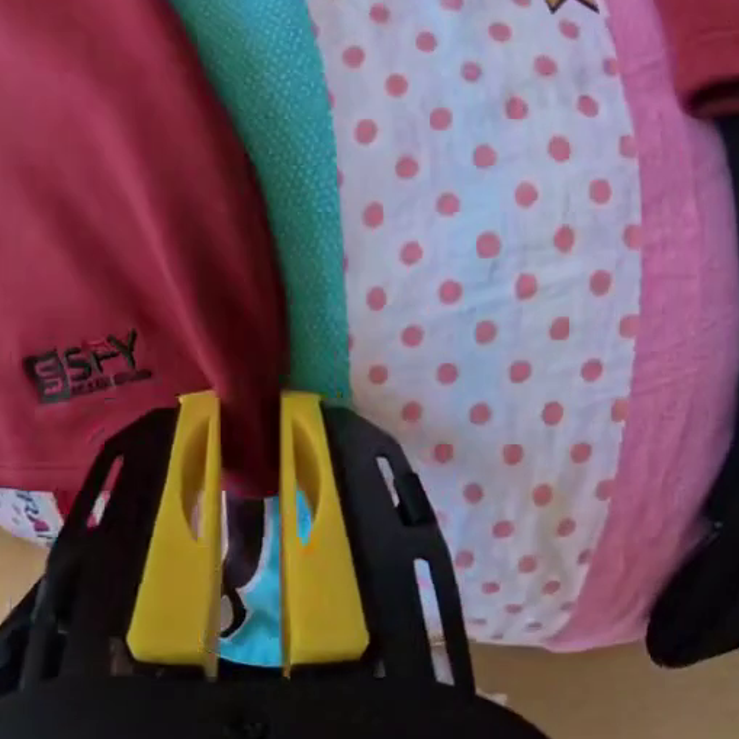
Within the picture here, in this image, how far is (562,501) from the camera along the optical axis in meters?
0.14

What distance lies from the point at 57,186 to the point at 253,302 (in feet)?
0.35

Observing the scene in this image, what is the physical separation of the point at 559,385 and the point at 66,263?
19.6 centimetres

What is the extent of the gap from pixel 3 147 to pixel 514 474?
0.26 metres

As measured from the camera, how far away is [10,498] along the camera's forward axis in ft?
0.62

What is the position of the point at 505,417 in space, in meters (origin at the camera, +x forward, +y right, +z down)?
(0.141, 0.048, 0.015)

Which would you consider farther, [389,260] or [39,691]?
[389,260]

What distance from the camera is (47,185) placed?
0.423 ft

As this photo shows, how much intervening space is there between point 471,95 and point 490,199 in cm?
3.4

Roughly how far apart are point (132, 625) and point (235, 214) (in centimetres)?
12.1

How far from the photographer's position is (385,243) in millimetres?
134

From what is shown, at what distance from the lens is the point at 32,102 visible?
0.382 feet

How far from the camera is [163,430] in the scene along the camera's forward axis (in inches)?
3.58

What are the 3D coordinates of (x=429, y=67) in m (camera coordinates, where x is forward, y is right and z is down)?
(0.116, 0.026, -0.097)

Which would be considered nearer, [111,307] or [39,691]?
[39,691]

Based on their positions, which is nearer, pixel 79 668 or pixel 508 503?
pixel 79 668

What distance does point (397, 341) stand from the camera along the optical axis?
0.14m

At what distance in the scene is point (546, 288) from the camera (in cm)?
12.9

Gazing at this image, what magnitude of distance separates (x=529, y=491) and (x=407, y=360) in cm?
6.5

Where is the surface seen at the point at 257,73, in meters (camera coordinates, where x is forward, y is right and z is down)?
(0.120, -0.031, -0.105)

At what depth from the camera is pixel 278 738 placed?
37 millimetres
